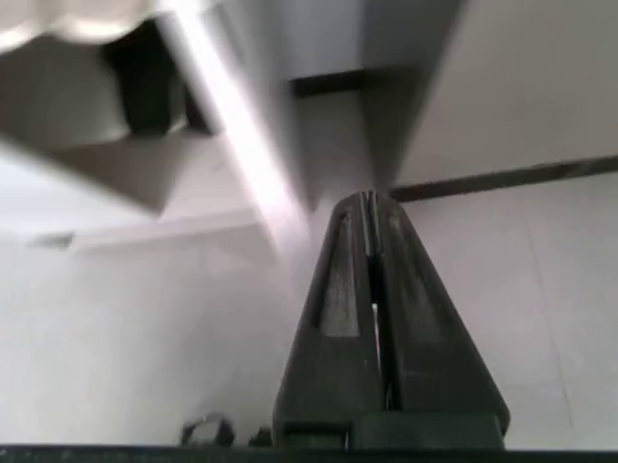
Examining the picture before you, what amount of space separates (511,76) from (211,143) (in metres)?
0.637

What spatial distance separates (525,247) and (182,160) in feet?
2.801

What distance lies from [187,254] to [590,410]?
1061 mm

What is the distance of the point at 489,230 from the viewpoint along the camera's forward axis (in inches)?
40.65

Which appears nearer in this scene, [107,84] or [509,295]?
[107,84]

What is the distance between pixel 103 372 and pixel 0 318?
0.990 ft

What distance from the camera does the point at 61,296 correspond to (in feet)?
3.600

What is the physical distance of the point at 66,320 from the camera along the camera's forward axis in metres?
1.089

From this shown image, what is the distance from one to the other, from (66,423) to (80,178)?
739 mm

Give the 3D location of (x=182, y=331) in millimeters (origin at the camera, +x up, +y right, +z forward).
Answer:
(-247, -313, 1061)

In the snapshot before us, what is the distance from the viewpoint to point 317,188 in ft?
3.623

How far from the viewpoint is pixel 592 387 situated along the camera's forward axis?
0.970 m

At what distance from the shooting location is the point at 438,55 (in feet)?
1.348

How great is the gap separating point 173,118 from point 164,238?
1.513ft

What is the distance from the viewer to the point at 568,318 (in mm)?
992

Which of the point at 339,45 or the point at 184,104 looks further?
the point at 339,45

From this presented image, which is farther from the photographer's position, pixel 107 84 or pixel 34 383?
pixel 34 383

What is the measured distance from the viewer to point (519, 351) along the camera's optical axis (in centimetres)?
99.3

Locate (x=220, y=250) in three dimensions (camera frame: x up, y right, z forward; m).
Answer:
(-0.046, -0.219, 1.065)

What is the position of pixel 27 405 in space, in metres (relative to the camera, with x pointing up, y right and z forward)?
(-0.434, -0.697, 1.082)

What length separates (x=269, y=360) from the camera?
104.0cm
